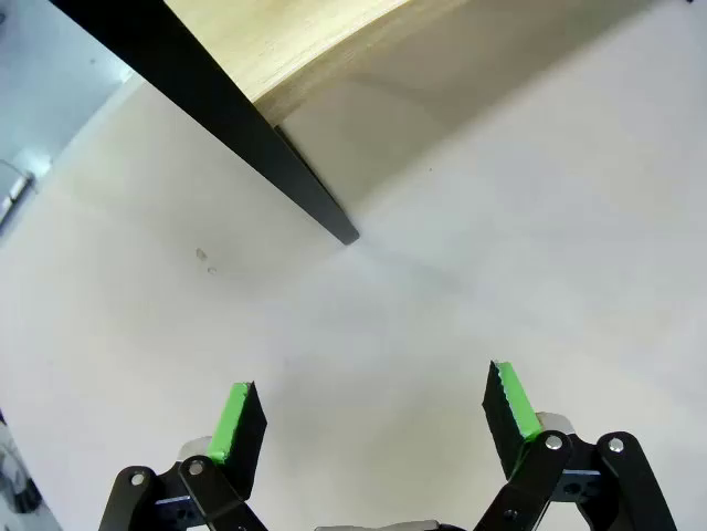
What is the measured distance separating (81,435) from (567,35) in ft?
1.632

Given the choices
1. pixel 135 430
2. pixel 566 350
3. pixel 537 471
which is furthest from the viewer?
pixel 135 430

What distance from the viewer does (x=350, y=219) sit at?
0.243 m

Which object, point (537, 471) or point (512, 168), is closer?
point (537, 471)

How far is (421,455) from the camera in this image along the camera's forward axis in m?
0.224

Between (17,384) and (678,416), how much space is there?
21.72 inches

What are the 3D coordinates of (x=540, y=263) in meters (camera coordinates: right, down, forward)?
(0.113, -0.004, 0.225)

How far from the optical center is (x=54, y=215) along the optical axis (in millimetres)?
278

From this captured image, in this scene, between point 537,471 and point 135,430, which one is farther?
point 135,430

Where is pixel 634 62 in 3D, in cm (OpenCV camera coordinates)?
(21.7, -16.1, 22.6)

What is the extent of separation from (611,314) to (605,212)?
0.065 metres

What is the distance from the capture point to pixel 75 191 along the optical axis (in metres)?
0.276

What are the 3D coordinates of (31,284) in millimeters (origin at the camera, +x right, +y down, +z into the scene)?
(-289, 12, 276)

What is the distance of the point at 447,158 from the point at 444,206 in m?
0.031

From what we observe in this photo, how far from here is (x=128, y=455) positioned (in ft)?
0.821

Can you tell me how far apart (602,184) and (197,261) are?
10.77 inches

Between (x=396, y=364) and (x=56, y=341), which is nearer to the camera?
(x=396, y=364)

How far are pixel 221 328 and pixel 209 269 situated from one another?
0.039 meters

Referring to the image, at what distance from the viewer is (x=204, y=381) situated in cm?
24.7

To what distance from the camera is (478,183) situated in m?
0.235

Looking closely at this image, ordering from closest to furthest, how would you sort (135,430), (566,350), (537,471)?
(537,471) → (566,350) → (135,430)

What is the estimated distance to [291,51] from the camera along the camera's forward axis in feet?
0.842

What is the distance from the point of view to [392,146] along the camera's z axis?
0.244m
